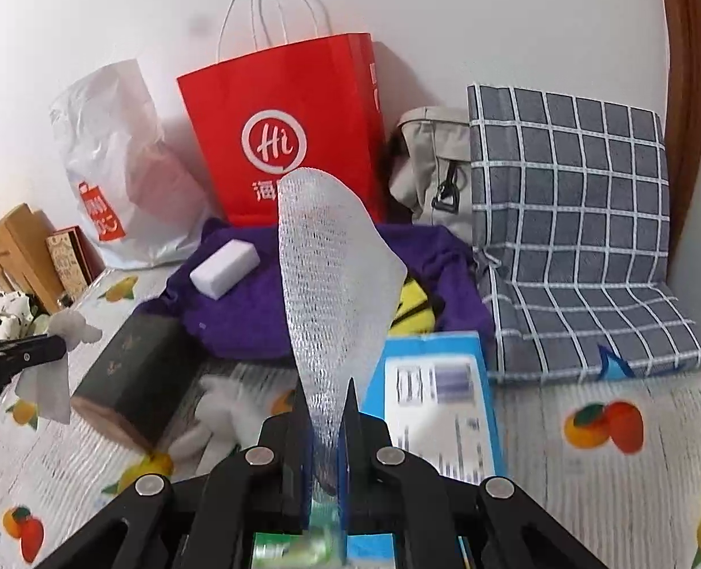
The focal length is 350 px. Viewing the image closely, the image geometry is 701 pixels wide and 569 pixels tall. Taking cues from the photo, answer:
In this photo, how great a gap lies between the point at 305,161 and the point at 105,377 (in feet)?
1.07

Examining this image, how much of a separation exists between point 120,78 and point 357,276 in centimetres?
44.9

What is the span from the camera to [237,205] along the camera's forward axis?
0.48 m

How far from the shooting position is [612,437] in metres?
0.21

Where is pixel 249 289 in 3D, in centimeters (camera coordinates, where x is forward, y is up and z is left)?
(41.4, -0.6, 12.2)

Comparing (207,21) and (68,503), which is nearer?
(68,503)

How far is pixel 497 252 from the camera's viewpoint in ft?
1.13

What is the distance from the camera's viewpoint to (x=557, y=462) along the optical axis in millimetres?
205

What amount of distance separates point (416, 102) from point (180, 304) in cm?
41.1

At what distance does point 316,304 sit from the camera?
0.380 feet

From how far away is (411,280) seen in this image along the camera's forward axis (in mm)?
351

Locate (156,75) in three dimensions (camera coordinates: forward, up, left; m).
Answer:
(0.450, 0.360, 0.320)

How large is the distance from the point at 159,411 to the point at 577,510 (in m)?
0.35

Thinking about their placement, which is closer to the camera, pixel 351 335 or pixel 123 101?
pixel 351 335

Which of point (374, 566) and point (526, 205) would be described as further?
point (526, 205)

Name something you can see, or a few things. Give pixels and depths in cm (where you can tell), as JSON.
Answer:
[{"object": "grey bag", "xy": [432, 166], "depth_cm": 39.8}, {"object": "dark green box", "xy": [135, 383], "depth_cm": 24.1}, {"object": "clear bubble-wrap sheet", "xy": [329, 286]}, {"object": "checked cushion", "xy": [569, 229], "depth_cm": 32.1}]

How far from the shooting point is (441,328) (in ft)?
0.94

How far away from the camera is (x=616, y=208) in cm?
30.3
